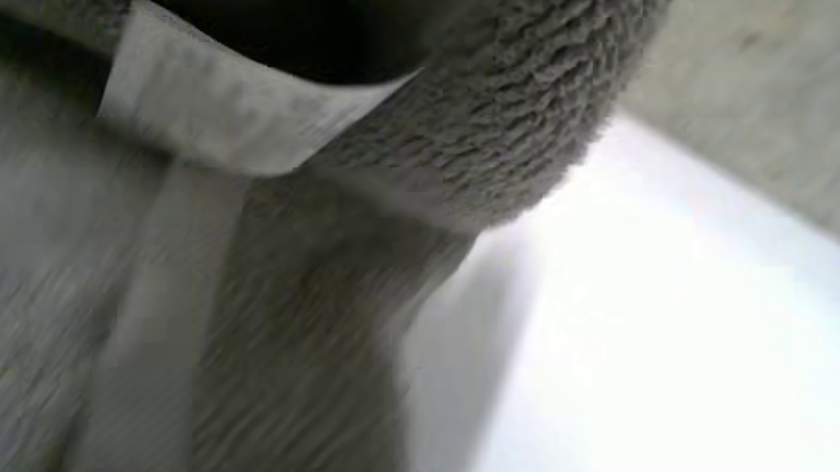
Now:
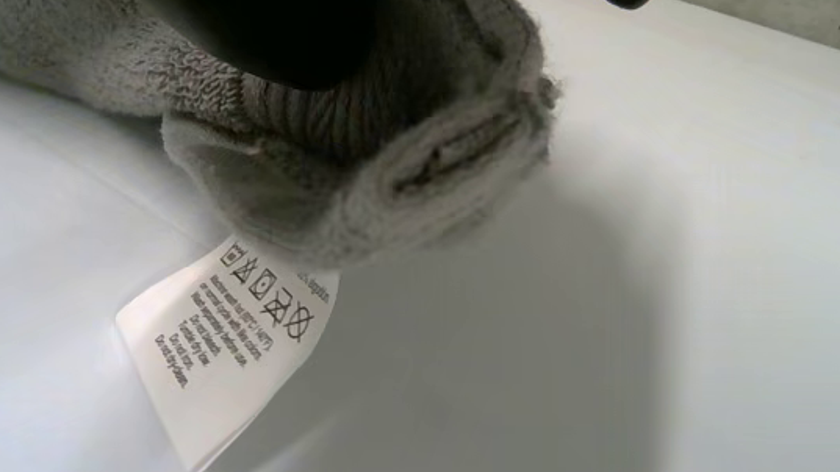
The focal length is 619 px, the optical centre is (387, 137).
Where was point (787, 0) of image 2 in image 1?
[630, 83]
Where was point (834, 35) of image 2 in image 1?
[664, 124]
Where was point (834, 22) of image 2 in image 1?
[666, 112]
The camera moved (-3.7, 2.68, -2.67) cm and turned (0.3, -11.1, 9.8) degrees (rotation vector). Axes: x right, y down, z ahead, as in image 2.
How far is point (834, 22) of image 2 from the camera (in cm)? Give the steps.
Match in image 1: (666, 112)
Lens distortion: small
Corrected for the turn = (666, 112) rotated by (-0.3, 11.1, -9.8) degrees = (816, 49)
Disparity in y = 49 - 22 = 27 px
Pixels from centre = 49 - 137 = -88 px
Depth = (focal length * move down - pixels from centre * move ahead) / disparity = (619 * 2.68 - (-88) * (-2.67)) / 27 = (1658.92 - 234.96) / 27 = 1423.96 / 27 = 52.7 cm
